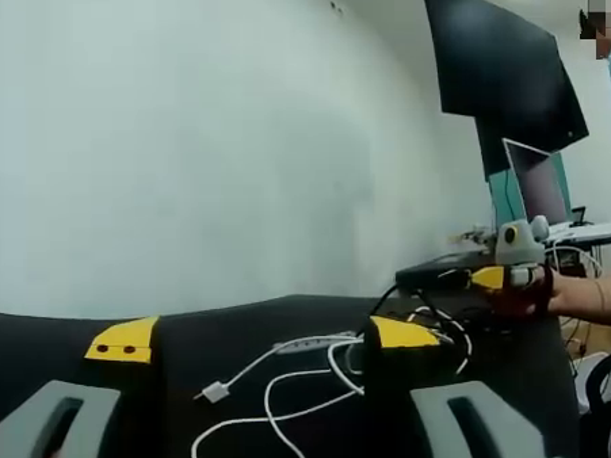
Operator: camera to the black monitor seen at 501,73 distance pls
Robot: Approx. 55 centimetres
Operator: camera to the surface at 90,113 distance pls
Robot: Approx. 46 centimetres
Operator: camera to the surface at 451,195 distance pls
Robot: Approx. 228 centimetres
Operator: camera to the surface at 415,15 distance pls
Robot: Approx. 165 centimetres
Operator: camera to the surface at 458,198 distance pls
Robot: Approx. 225 centimetres
